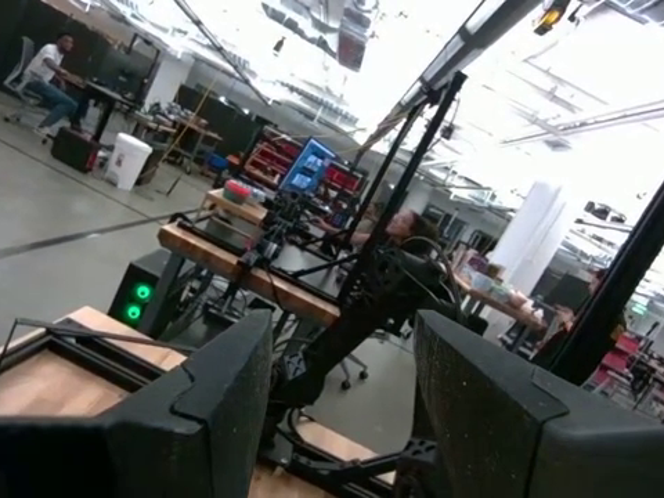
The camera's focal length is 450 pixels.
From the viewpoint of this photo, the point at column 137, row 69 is 483 centimetres away.
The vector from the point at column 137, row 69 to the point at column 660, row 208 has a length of 530 centimetres.
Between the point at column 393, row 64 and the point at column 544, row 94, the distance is 142 centimetres.
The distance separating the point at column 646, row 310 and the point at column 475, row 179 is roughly 225 centimetres.
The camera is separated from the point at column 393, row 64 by 449 centimetres.
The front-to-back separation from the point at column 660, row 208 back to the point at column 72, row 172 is 384 centimetres.
